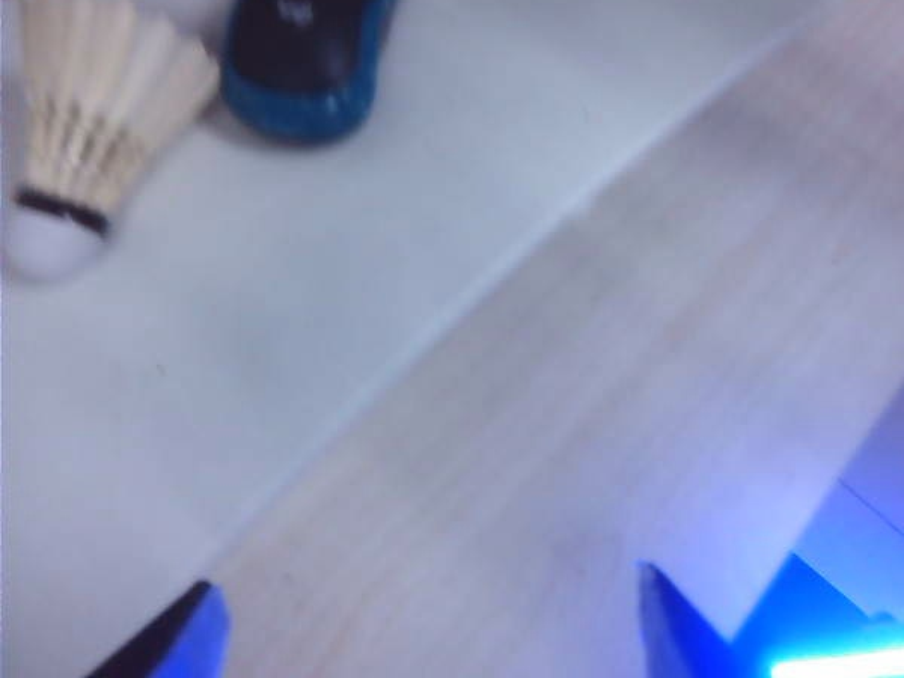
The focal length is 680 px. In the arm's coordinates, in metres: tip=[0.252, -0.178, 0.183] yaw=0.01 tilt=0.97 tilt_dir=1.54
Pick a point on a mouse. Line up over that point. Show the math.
Mouse: pixel (309, 21)
Going straight down, the gripper lands at: (432, 634)
Error right in the picture ≈ -0.054 m
Error up in the picture ≈ 0.185 m
Picture right, in the arm's axes = (cos(yaw), sin(yaw)) = (cos(0.01), sin(0.01)) = (1.000, 0.010)
Picture up, in the arm's axes = (-sin(yaw), cos(yaw)) = (-0.010, 1.000)
Move = error right * picture right + error up * picture up = -0.054 * (1.000, 0.010) + 0.185 * (-0.010, 1.000) = (-0.056, 0.184) m
New position = tip + move = (0.252, -0.178) + (-0.056, 0.184) = (0.196, 0.006) m
Length of the move = sqrt((-0.056)^2 + 0.184^2) = 0.192 m
Lined up before moving (within 0.02 m)? 0.192 >= 0.02, so no
